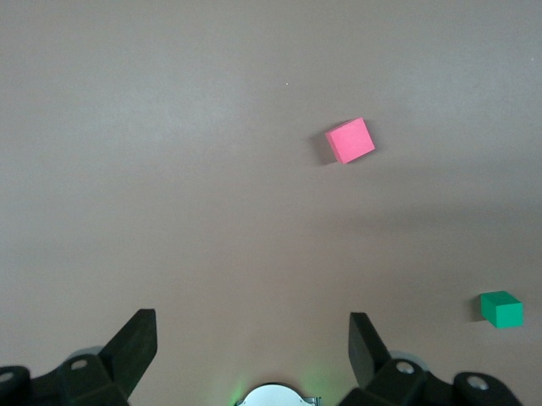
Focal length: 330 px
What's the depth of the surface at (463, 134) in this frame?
60.4 cm
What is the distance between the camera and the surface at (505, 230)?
64.1 cm
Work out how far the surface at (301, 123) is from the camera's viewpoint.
60.8 cm
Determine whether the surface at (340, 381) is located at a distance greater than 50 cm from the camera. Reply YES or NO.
YES
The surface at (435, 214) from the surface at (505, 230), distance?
14.4 cm
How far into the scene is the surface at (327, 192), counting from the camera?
63.5 cm
